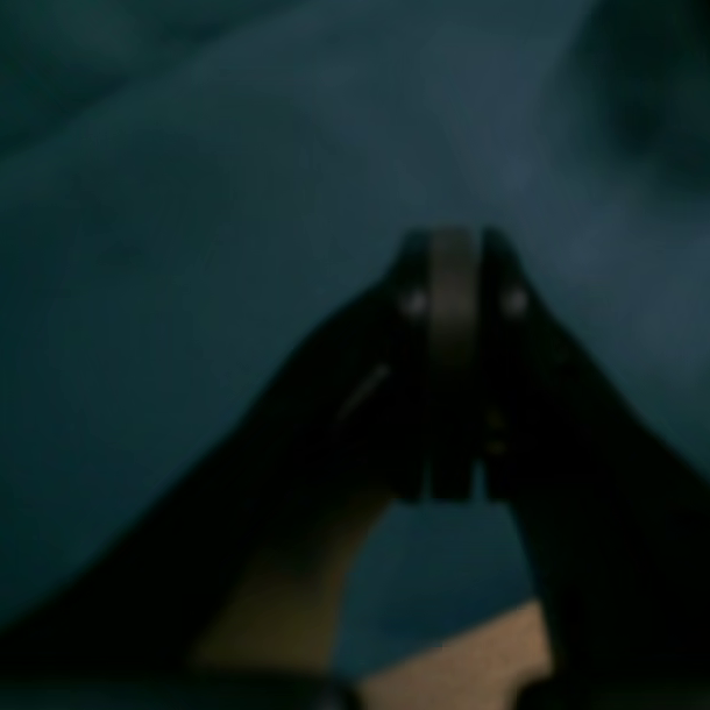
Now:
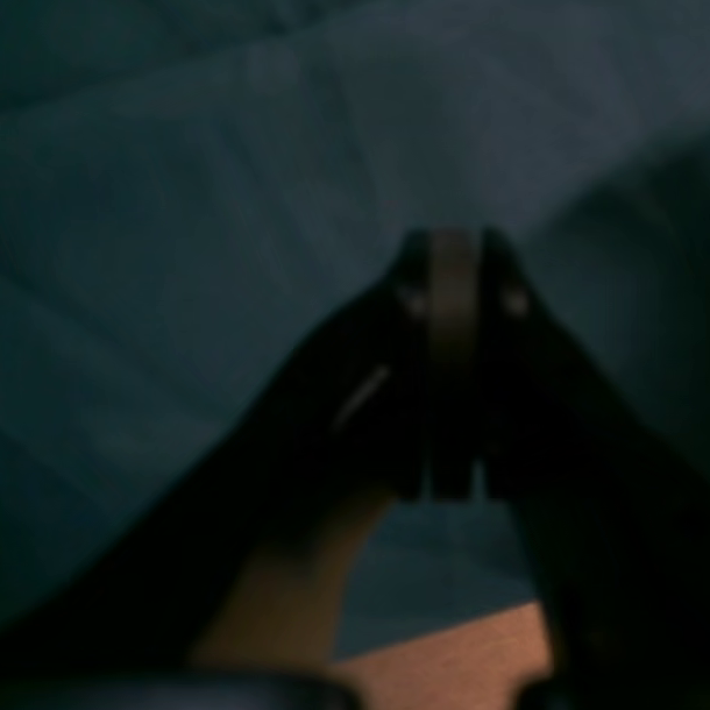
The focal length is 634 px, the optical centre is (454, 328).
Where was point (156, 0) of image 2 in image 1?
out of view
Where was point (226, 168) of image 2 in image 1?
[17, 278]
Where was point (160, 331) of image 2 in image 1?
out of view
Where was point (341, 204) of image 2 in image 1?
[139, 295]
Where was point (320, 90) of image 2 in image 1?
[93, 182]
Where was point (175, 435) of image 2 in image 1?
[27, 552]
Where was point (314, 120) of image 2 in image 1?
[94, 214]
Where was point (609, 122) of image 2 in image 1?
[394, 163]
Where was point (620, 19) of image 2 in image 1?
[385, 50]
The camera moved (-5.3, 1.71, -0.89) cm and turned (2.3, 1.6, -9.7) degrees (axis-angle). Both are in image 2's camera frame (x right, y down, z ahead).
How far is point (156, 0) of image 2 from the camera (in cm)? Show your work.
Same point in image 1: out of view, so can't triangulate
Depth by eye ~ 16.7 cm
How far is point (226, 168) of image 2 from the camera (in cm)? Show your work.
Same point in image 1: (17, 278)
Lens distortion: small
Corrected for the turn = (17, 278) rotated by (-2.3, -1.6, 9.7) degrees = (5, 227)
Disparity in x = 5 - 226 = -221 px
Pixels from centre = 5 - 454 = -449 px
Depth = (focal length * move right - pixels from centre * move ahead) / disparity = (634 * (-5.3) - (-449) * (-0.89)) / (-221) = (-3360.2 - 399.61) / (-221) = -3759.81 / (-221) = 17.0 cm
